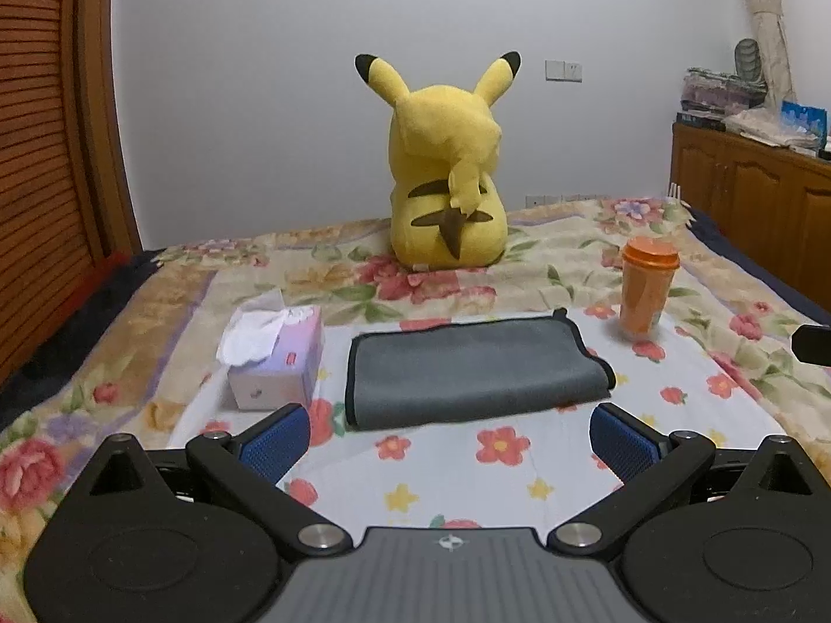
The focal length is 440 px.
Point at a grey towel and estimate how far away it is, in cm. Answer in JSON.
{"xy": [473, 370], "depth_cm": 51.8}
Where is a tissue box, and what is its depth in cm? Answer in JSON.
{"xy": [274, 358], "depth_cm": 46.1}
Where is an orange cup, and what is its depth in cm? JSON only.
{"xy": [645, 288], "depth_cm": 54.7}
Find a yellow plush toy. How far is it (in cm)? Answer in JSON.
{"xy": [449, 177], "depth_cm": 77.1}
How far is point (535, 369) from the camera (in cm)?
51.3
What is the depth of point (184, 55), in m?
1.34
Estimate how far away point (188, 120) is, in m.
1.48
